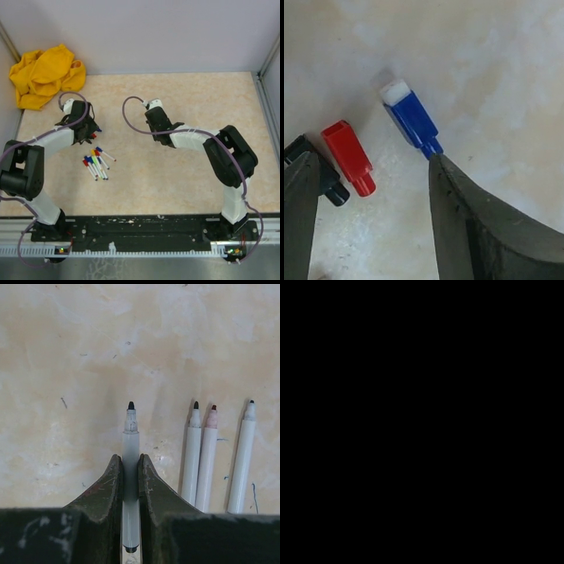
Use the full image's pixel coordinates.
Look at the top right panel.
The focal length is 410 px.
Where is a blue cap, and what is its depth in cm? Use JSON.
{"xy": [410, 117], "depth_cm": 18.0}
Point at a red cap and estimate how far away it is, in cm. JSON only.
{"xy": [348, 157], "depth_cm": 17.4}
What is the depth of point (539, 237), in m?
0.076
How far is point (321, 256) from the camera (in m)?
0.190
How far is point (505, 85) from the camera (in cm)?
20.3
